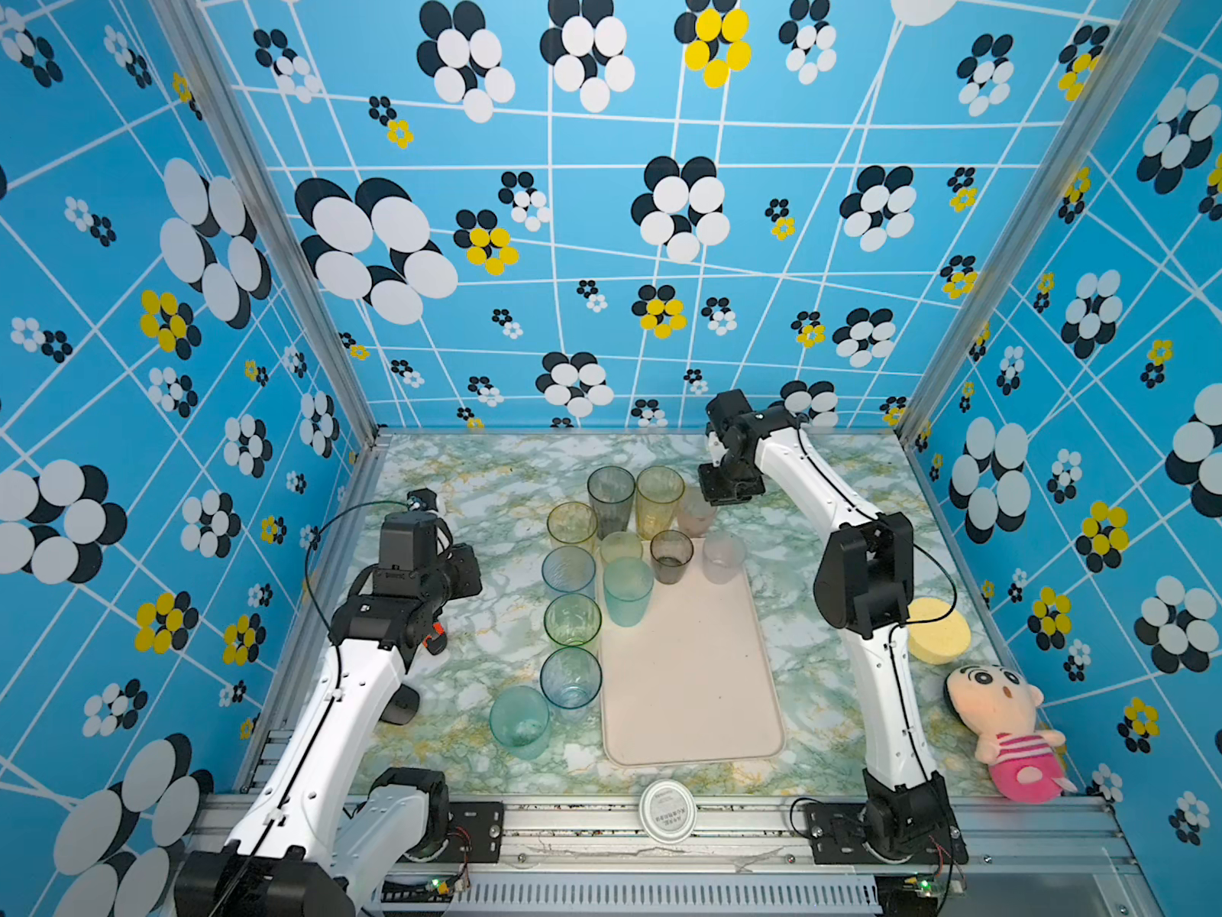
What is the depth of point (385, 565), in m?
0.596
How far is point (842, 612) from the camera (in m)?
0.630
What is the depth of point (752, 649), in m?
0.926
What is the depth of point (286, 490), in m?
0.972
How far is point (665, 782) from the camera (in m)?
0.724
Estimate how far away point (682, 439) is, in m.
1.223
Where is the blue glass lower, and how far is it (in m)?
(570, 683), 0.860 m
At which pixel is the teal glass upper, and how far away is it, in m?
(630, 584), 0.939 m
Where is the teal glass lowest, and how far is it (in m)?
(521, 720), 0.843 m
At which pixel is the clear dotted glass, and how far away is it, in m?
(722, 555), 1.009 m
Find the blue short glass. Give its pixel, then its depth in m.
(566, 568), 0.929 m
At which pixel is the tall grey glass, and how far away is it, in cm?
(610, 501), 95.7 cm
